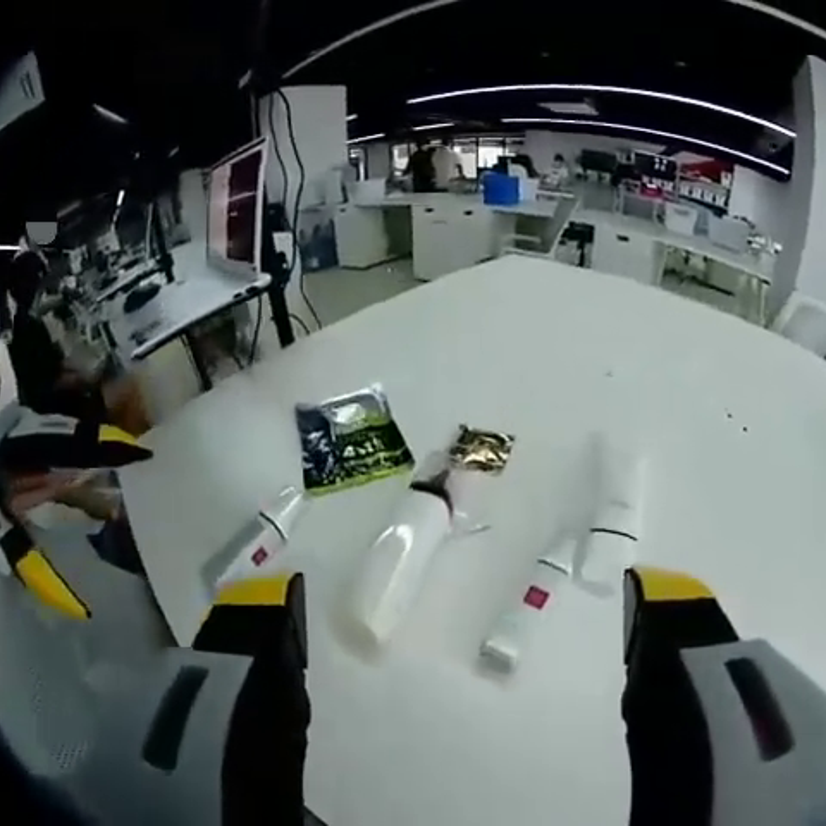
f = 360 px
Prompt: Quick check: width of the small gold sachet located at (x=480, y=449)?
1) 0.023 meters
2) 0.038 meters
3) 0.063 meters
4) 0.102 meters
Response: 3

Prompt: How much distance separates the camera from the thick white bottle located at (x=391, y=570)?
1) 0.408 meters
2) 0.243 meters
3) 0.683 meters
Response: 2

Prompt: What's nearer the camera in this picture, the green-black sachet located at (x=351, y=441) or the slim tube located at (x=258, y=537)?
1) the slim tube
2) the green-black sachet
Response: 1

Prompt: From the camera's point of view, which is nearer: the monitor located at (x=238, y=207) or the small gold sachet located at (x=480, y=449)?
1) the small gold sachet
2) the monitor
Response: 1

